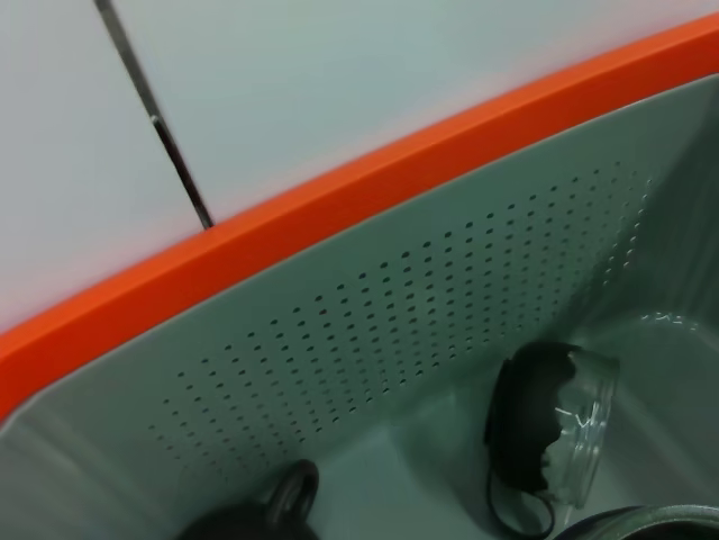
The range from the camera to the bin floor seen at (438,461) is 36.1 centimetres.
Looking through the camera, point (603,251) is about 34.1 centimetres away.
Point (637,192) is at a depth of 31.3 centimetres.
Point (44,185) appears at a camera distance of 19.2 centimetres.
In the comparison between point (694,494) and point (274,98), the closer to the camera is point (274,98).
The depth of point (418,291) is 29.7 centimetres.
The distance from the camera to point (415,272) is 28.5 centimetres.
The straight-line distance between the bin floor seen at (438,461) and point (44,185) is 24.7 centimetres.
